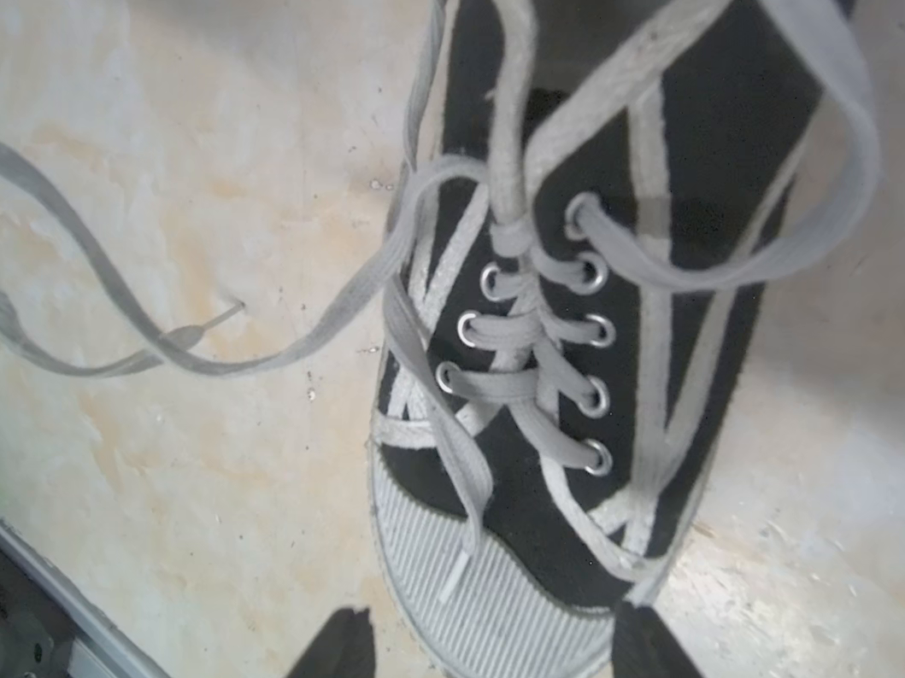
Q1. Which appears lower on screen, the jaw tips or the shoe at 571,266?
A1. the jaw tips

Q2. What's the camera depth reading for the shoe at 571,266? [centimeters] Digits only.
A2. 11.0

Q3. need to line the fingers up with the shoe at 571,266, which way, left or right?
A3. right

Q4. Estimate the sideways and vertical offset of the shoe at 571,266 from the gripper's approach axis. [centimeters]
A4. right 1.4 and up 4.2

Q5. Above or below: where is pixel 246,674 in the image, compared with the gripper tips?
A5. below

